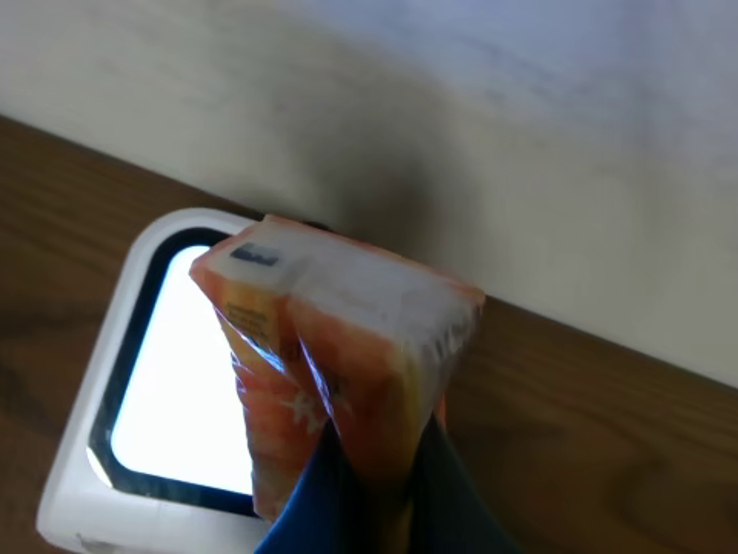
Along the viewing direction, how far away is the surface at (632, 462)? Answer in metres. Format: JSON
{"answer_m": 0.290}

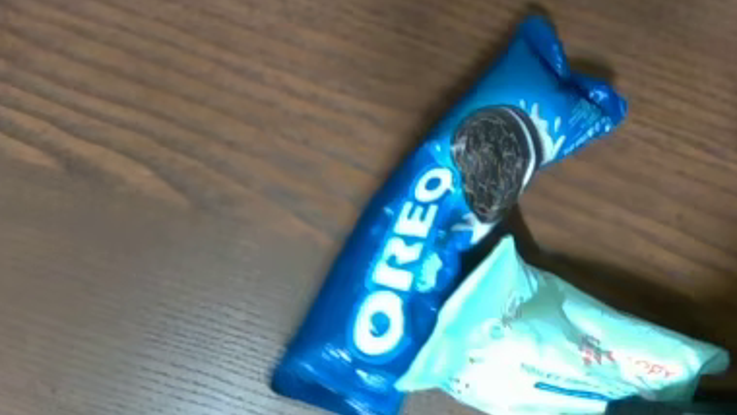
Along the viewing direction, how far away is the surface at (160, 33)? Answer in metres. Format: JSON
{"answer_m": 0.297}

